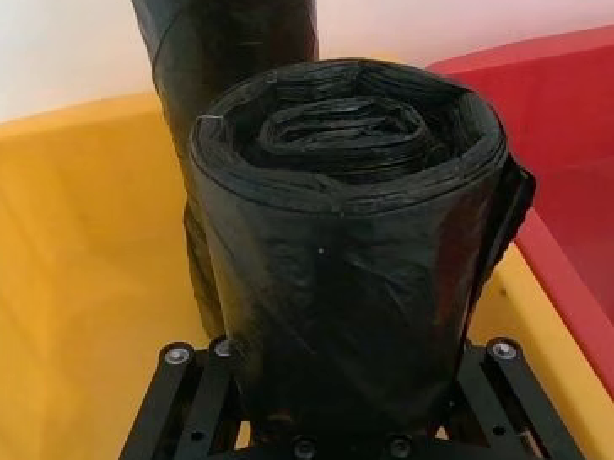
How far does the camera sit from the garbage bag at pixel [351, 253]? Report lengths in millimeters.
97
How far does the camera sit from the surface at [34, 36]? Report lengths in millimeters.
288
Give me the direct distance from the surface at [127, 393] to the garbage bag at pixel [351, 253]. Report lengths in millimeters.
190
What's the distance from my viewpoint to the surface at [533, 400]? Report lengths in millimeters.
137
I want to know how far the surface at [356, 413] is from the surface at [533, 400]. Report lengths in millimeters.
41
